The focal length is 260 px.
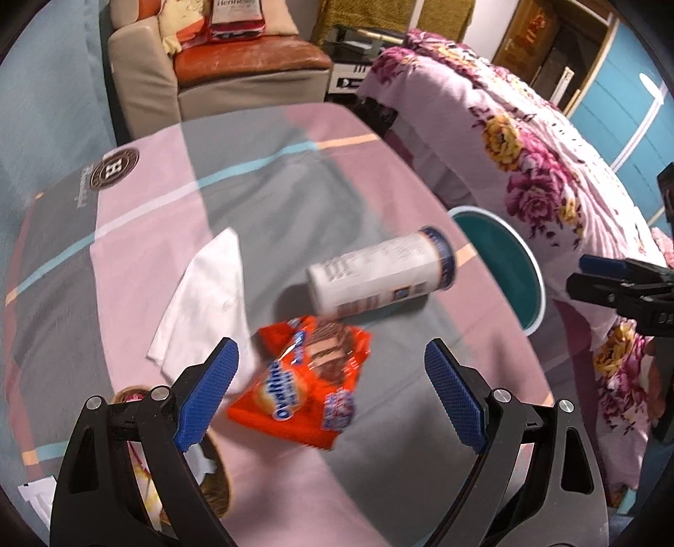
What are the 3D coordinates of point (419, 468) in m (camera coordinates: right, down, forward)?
(0.070, 0.150, 0.150)

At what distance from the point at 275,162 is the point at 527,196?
454 millimetres

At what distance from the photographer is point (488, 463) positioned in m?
0.042

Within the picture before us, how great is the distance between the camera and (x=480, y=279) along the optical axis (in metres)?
0.246

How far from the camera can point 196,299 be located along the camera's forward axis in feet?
0.587

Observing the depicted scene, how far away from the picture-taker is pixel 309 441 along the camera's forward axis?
11.9 centimetres

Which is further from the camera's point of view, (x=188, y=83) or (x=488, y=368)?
(x=188, y=83)

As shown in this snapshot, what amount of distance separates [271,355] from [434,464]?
15.8 cm

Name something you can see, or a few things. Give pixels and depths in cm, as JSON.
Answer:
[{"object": "checked tablecloth", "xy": [139, 235], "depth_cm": 20.0}, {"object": "small woven basket", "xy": [215, 471], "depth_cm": 10.8}, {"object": "white paper cup", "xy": [381, 276], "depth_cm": 17.3}, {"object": "white napkin", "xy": [209, 294], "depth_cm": 18.3}, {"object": "orange snack wrapper", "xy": [301, 381], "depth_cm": 13.1}]

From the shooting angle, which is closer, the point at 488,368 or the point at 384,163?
the point at 488,368

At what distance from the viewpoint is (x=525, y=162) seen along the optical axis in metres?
0.358

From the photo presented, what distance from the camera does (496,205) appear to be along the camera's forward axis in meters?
0.437

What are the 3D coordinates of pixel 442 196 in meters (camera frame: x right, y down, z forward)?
(0.285, -0.197, 0.593)

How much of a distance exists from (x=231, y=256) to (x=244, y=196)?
0.235 feet

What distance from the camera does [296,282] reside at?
0.679ft

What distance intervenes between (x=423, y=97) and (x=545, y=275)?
48.6 cm

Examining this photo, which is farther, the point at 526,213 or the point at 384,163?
the point at 526,213

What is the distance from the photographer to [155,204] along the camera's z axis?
219 millimetres
